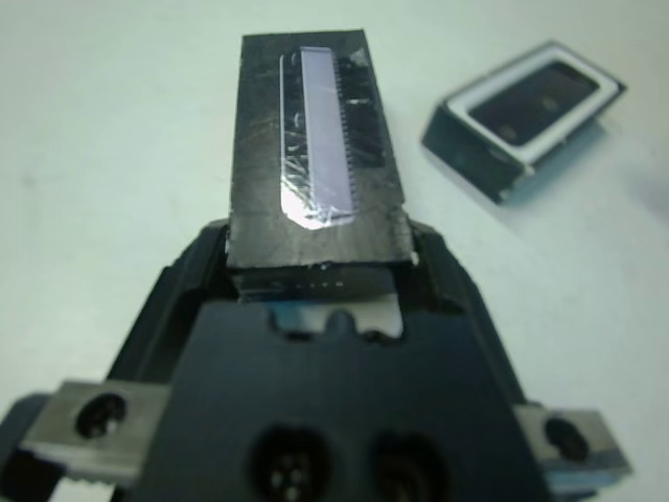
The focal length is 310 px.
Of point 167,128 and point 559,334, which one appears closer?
point 559,334

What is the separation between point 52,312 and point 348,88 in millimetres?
132

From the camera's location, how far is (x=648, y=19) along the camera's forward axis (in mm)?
260

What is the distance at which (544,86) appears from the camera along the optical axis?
150mm

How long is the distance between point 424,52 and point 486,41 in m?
0.05

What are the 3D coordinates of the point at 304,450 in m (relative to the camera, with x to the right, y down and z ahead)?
(-0.002, 0.027, 0.042)

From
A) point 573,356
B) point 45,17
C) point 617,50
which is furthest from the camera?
point 617,50

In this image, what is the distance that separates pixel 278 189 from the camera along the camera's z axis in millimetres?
96

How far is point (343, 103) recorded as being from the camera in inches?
4.37

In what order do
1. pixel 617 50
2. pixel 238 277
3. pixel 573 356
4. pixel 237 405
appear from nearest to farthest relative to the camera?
pixel 237 405
pixel 238 277
pixel 573 356
pixel 617 50

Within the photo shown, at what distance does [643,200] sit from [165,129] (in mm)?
236

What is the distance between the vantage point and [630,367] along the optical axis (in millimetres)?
112

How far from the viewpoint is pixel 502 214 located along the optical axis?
0.14 meters

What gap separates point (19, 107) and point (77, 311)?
115 mm

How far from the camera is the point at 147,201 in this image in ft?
0.42

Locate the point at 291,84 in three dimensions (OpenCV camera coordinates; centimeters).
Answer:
(-1.0, -6.3, 11.5)

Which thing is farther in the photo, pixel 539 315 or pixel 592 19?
pixel 592 19

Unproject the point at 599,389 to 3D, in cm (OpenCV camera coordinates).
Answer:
(10.0, 4.9, 10.8)

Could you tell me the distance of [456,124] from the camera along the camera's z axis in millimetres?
135

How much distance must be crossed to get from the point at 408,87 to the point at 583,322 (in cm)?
14.3

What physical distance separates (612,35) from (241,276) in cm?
34.0

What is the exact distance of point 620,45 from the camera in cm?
22.3

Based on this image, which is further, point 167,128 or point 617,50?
point 617,50
